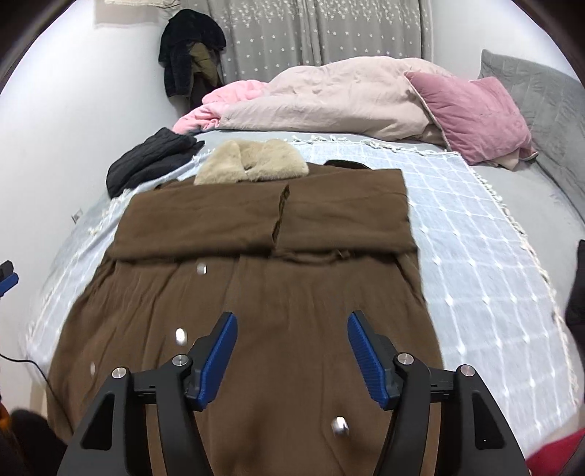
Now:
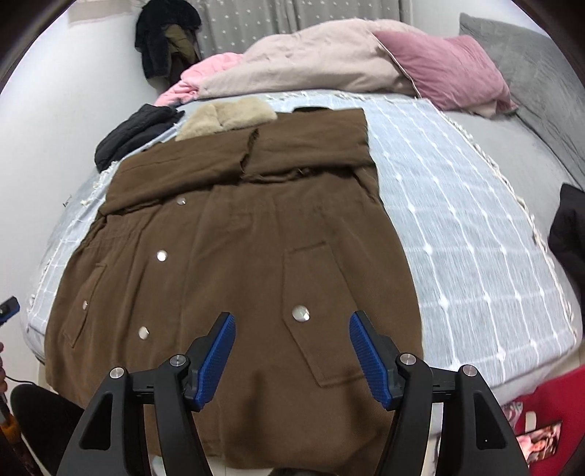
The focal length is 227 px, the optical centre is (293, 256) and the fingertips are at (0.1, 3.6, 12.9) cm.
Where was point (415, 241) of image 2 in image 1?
[451, 340]
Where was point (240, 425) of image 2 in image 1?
out of view
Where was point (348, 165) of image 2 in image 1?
[392, 252]
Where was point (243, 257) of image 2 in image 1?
[278, 359]
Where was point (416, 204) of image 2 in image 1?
[454, 294]
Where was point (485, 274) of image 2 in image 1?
[508, 367]
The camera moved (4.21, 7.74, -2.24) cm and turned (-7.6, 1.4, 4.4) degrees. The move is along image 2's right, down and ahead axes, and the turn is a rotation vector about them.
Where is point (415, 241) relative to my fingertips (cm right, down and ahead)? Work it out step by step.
Same point in image 1: (451, 340)
Lens distortion: too large to triangulate
Depth ≈ 24.7 cm
Right of the camera ≈ 14.9 cm
Down from the camera ≈ -1.9 cm
Offset = (right, down, depth) − fingertips = (14.9, -1.9, 24.7) − (0.1, 3.6, 12.9) = (14.8, -5.5, 11.8) cm
Between the fingers? no
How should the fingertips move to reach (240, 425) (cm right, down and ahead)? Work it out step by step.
Same point in image 1: out of view, so can't triangulate
Depth ≈ 14.4 cm
Right of the camera ≈ -4.3 cm
Down from the camera ≈ 13.7 cm
Offset = (right, down, depth) − fingertips = (-4.3, 13.7, 14.4) − (0.1, 3.6, 12.9) = (-4.4, 10.1, 1.5) cm
Between the fingers? no
